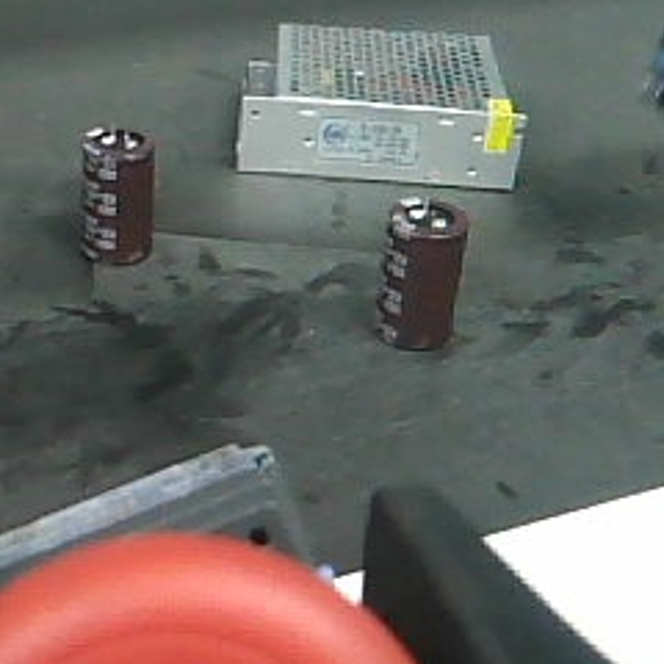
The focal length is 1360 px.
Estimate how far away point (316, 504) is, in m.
0.439
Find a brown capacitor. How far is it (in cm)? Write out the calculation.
Location: (427, 228)
Edge pixels: (408, 346), (432, 201)
Apparent size = sqrt((432 - 408)**2 + (346 - 201)**2) = 147 px
Real size ~ 5.5 cm
Distance = focal length * real size / apparent size = 1360 * 5.5 / 147 = 50.9 cm
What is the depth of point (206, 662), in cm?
8.0
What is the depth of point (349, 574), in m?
0.410
